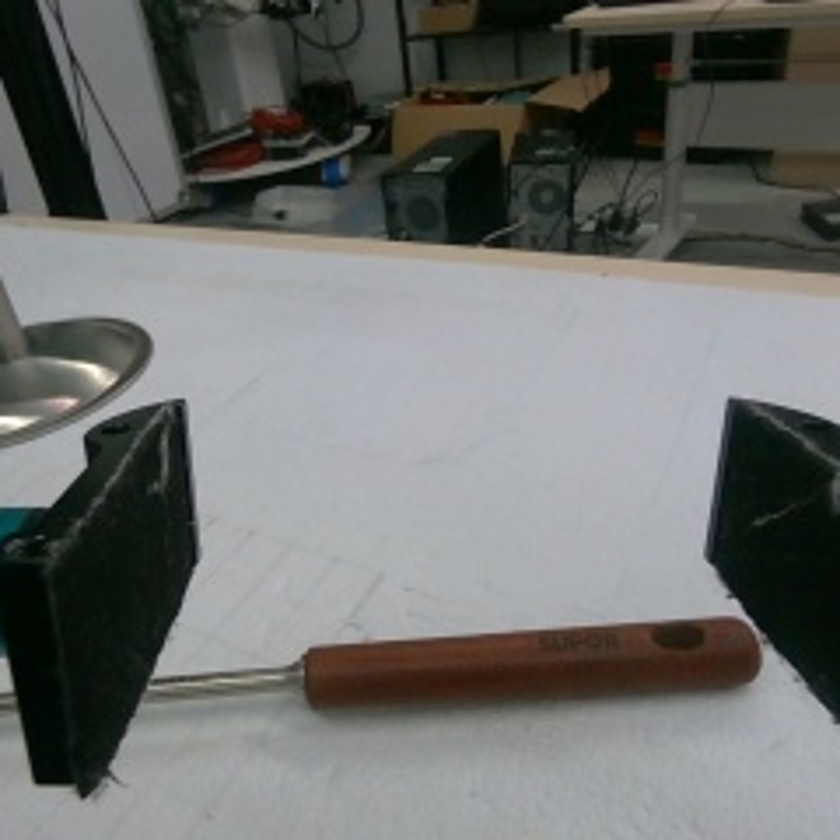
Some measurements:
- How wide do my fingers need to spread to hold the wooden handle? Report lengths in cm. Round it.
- 2 centimetres, roughly.
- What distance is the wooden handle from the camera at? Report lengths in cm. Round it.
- 20 centimetres or so.
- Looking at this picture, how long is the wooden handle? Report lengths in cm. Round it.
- Maybe 12 centimetres.
